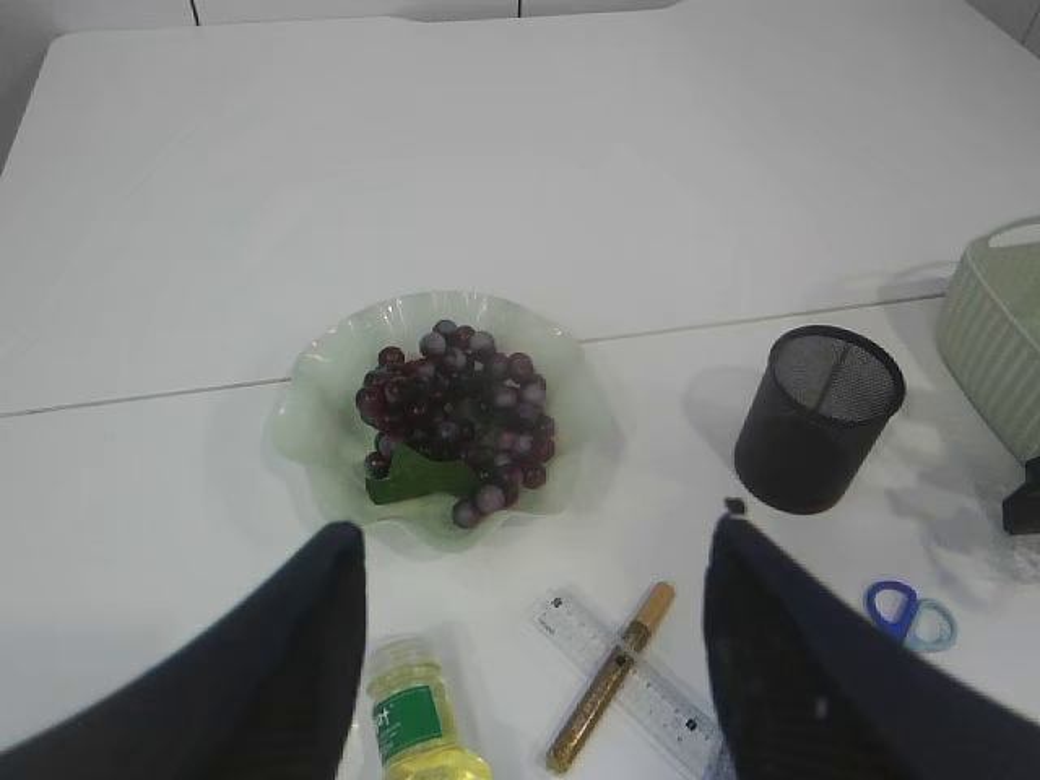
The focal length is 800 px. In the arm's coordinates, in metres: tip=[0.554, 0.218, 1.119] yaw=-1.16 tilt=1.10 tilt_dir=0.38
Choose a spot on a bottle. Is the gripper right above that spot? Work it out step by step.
Bottle: at (416, 730)
Where the gripper would land: below the picture
Offset right in the picture ≈ -0.037 m
Offset up in the picture ≈ 0.074 m
Picture right, in the arm's axes = (cos(yaw), sin(yaw)) = (cos(-1.16), sin(-1.16)) = (0.399, -0.917)
Picture up, in the arm's axes = (-sin(yaw), cos(yaw)) = (0.917, 0.399)
Move = offset right · picture right + offset up · picture up = -0.037 · (0.399, -0.917) + 0.074 · (0.917, 0.399) = (0.053, 0.063) m
Target = tip + move = (0.554, 0.218) + (0.053, 0.063) = (0.607, 0.281) m
Length of the move = √(0.053² + 0.063²) = 0.082 m
Lined up (within 0.02 m)? 0.082 ≥ 0.02, so no
